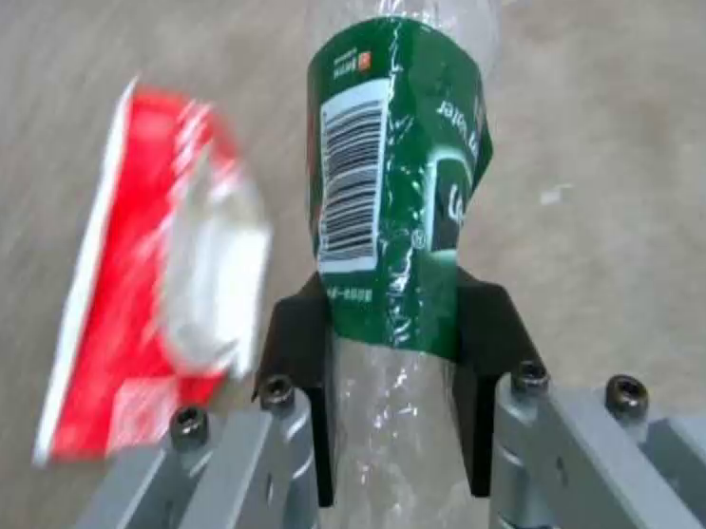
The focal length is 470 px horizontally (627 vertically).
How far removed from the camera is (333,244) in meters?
0.116

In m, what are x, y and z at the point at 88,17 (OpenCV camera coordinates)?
(-0.169, -0.119, 0.292)

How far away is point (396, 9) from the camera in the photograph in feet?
0.376

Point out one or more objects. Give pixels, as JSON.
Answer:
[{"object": "clear green-labelled bottle", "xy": [396, 215]}]

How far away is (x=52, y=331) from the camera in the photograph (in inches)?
9.53

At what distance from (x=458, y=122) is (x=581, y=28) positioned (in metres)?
0.463

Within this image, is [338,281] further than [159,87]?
No

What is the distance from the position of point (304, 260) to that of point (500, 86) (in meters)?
0.231

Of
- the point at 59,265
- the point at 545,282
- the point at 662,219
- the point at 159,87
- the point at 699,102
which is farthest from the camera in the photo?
the point at 699,102

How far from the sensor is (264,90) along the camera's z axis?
326 millimetres

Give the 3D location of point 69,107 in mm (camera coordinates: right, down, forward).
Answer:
(-169, -70, 274)

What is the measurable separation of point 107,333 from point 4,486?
67 millimetres

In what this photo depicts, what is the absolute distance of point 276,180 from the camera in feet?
1.024

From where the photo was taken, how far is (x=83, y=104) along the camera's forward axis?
27.7cm

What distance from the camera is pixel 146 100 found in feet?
0.945

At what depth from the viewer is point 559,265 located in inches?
15.26

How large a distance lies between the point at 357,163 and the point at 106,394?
196 millimetres

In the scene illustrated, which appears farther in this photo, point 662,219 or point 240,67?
point 662,219
